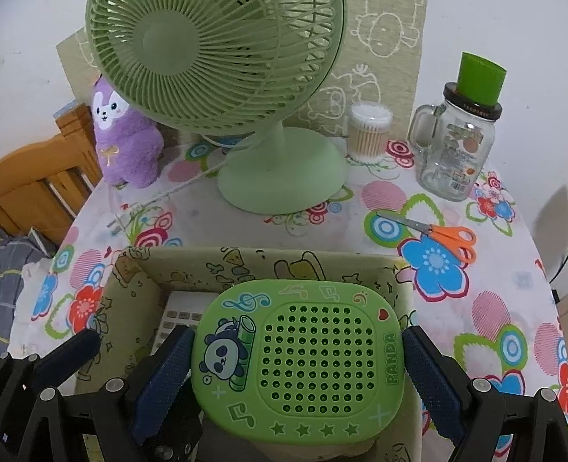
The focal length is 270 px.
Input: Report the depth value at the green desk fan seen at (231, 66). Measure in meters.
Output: Close to 0.145 m.
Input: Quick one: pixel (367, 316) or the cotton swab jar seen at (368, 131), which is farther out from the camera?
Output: The cotton swab jar seen at (368, 131) is farther.
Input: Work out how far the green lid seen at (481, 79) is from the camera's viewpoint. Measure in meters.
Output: Looks like 0.181 m.
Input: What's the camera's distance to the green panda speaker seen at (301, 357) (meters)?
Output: Maybe 0.098 m.
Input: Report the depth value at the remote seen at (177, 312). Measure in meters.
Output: The camera is 0.176 m from the remote seen at (177, 312).
